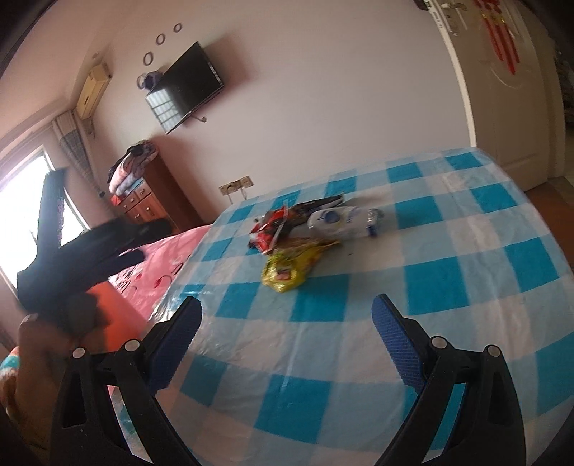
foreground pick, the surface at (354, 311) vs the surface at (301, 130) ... the surface at (354, 311)
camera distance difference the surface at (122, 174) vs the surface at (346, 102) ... 0.40 m
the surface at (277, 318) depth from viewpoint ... 0.22 m
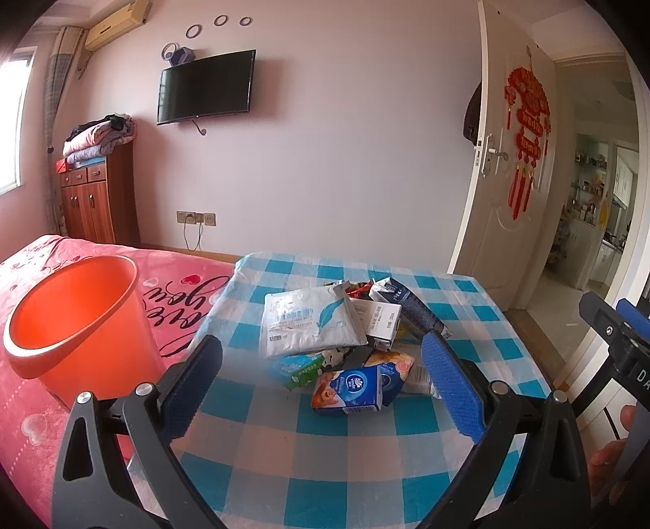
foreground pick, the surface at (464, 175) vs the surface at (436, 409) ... the surface at (436, 409)
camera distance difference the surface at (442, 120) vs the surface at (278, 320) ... 0.84 m
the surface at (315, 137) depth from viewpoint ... 1.32 m
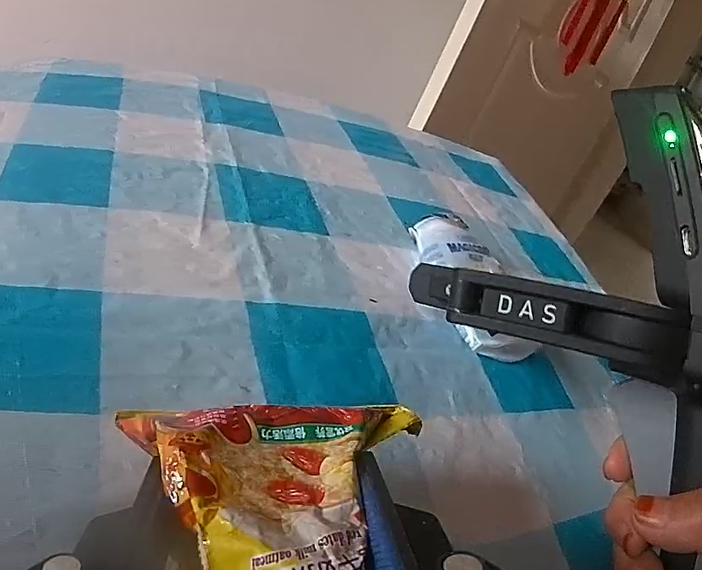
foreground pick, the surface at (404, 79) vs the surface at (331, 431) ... the surface at (331, 431)
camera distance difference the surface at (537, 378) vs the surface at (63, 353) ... 0.10 m
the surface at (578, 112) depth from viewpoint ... 1.34 m
